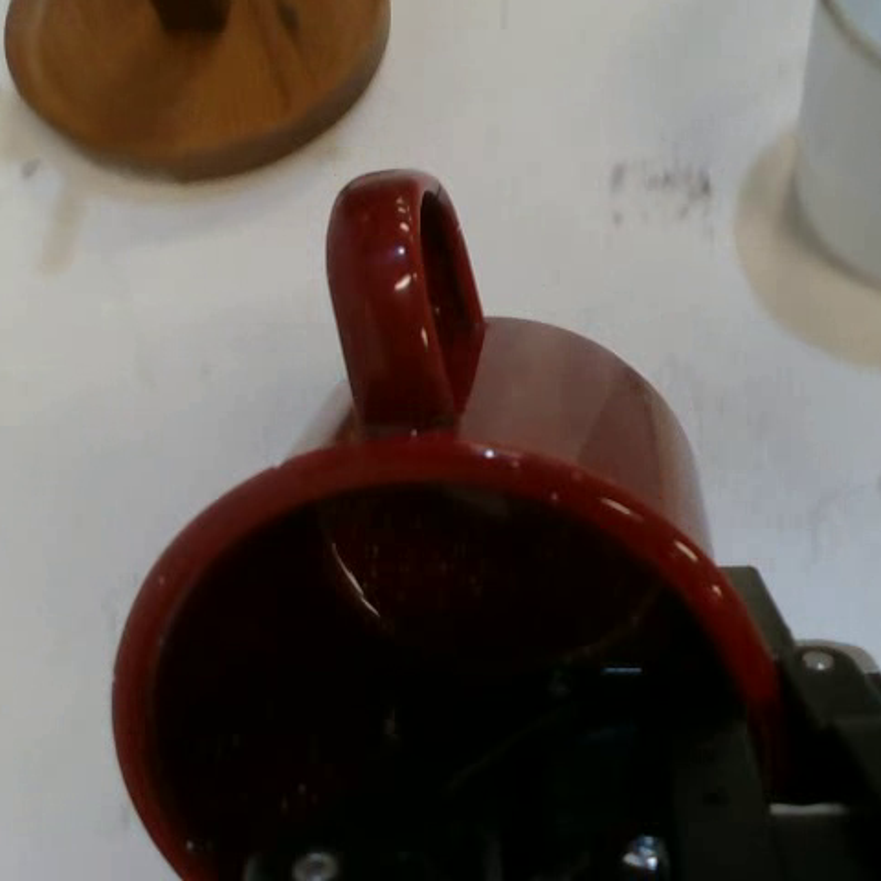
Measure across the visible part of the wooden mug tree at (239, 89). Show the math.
Real size ≈ 13.2 cm
Edge pixels: (19, 89), (364, 89)
Apparent size = 364 − 19 = 345 px
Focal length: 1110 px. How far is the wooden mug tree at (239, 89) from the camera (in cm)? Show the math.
Depth = focal length × real size ÷ apparent size = 1110 × 13.2 ÷ 345 = 42.5 cm
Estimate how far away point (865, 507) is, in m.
0.323
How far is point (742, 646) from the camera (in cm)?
13.2
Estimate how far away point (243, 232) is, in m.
0.397
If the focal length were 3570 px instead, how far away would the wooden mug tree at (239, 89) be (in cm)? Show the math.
Depth = focal length × real size ÷ apparent size = 3570 × 13.2 ÷ 345 = 136.6 cm
